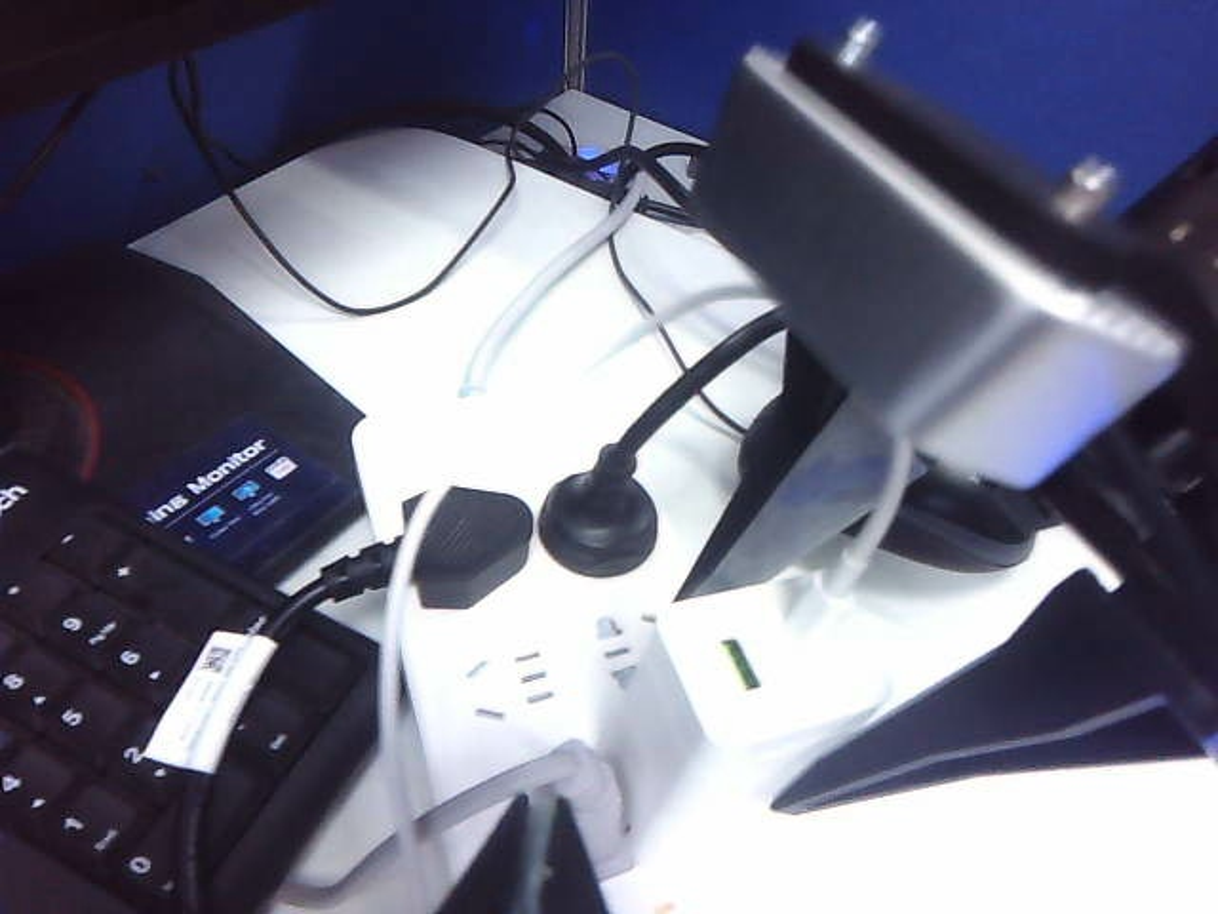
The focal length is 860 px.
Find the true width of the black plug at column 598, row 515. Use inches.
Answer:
The black plug at column 598, row 515: about 1.3 inches.
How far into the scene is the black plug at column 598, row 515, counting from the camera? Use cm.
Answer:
The camera is 25.9 centimeters from the black plug at column 598, row 515.
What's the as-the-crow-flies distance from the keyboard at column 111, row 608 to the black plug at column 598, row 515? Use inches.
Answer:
Estimated: 5.5 inches.
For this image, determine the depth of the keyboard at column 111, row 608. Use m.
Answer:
About 0.244 meters from the camera.
